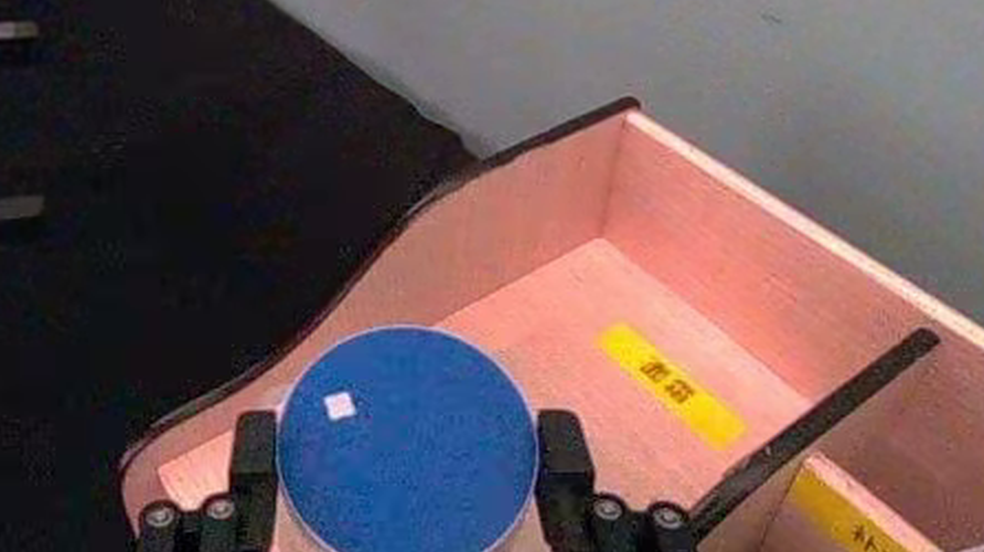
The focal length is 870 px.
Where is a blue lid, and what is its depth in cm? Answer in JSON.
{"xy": [407, 447], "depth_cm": 15.2}
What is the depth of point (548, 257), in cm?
30.1
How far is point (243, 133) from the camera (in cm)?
51.1
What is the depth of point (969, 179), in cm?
27.6
